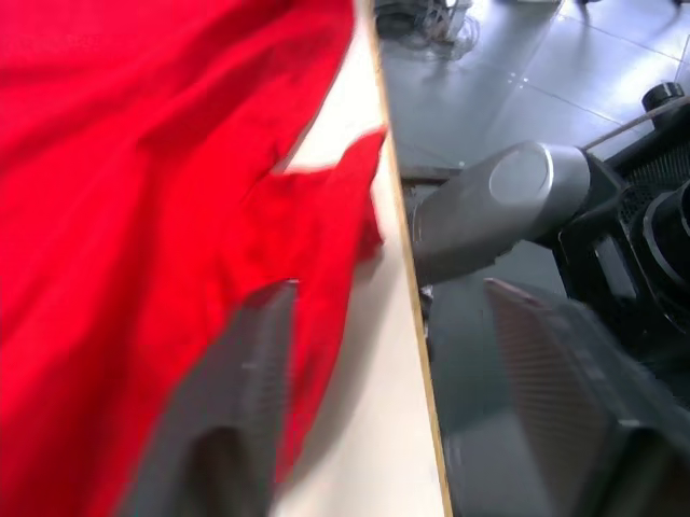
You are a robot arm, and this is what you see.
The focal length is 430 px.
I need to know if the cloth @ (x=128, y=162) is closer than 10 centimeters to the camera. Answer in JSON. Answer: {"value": false}
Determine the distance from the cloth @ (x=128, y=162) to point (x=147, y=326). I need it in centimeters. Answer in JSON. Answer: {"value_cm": 8.4}
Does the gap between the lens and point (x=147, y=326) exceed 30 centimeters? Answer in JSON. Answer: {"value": false}
